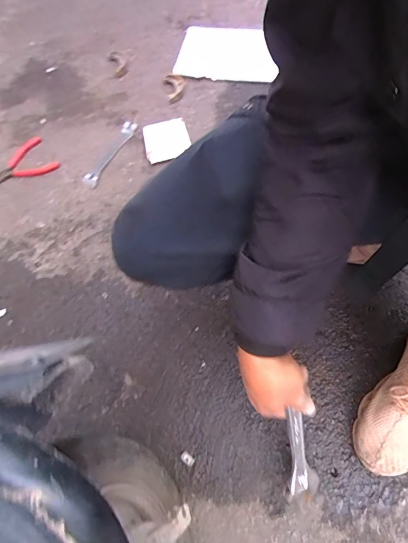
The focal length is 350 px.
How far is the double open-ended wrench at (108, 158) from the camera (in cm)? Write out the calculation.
Edge pixels: (133, 122), (87, 185)
Physical span across the line of sight ~ 18.7 cm
Span in the image = sqrt((133 - 87)**2 + (185 - 122)**2) = 78 px
Distance from the camera = focal length * physical span / span in the image = 350 * 18.7 / 78 = 83.9 cm
